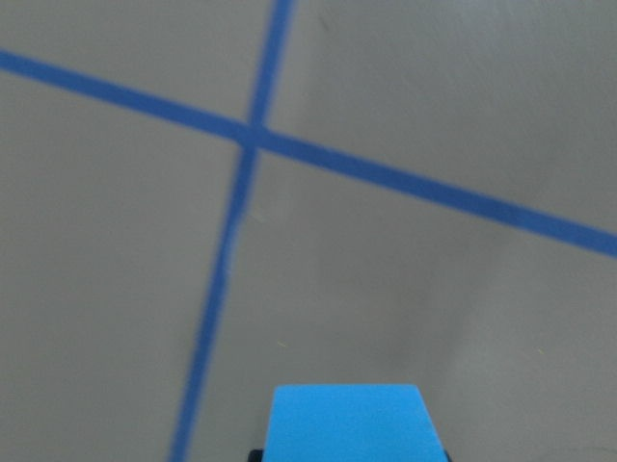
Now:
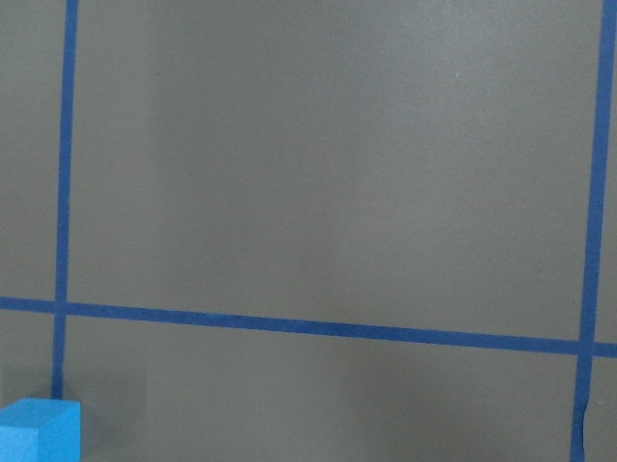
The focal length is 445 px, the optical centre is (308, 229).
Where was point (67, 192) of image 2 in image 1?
out of view
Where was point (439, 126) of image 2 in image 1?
out of view
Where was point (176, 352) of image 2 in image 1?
out of view
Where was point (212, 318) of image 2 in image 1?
out of view
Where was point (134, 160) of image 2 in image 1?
out of view
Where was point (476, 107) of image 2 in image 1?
out of view
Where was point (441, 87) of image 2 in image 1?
out of view
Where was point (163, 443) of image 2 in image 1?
out of view
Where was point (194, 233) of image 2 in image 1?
out of view
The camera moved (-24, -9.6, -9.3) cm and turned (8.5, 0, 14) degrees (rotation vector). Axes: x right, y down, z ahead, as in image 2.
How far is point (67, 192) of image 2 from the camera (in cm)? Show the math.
Match in image 1: out of view, so can't triangulate
Depth by eye ≈ 35.1 cm
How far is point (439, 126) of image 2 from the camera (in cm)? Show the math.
Match in image 1: out of view, so can't triangulate
Depth by eye ≈ 32.2 cm
